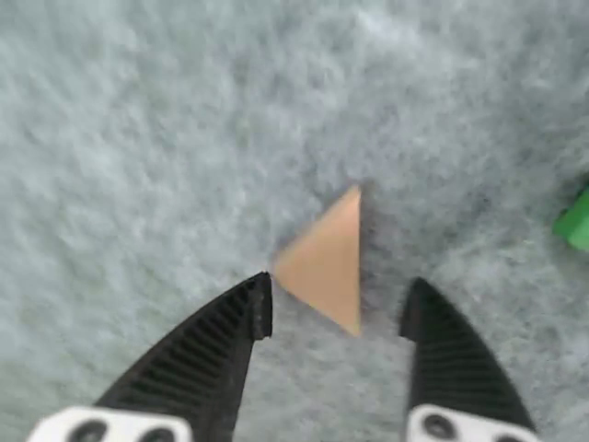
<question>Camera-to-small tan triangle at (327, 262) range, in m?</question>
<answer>0.115</answer>
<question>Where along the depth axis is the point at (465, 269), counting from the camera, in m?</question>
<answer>0.129</answer>
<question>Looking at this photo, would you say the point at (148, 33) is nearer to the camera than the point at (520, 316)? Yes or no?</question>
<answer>yes</answer>
